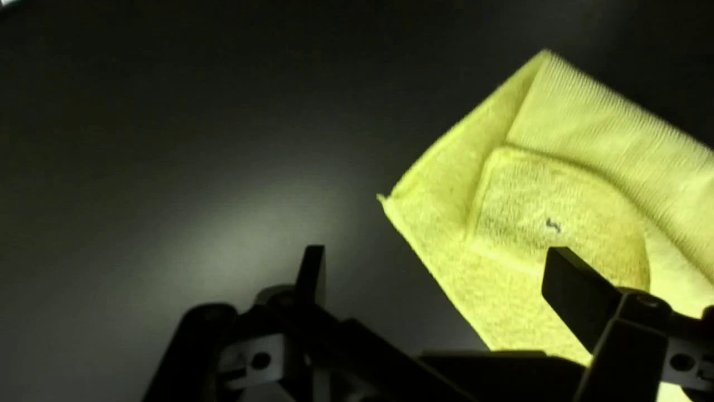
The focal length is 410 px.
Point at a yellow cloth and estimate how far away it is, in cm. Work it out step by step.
Pixel: (559, 169)
Edges: (465, 318), (680, 131)
Apparent span = sqrt((680 - 465)^2 + (318 - 131)^2) = 285 px
Physical span ≈ 15.3 cm
Distance = focal length * physical span / apparent span = 410 * 15.3 / 285 = 22.0 cm
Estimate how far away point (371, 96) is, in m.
0.259
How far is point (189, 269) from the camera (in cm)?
32.7
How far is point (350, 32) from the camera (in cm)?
25.7
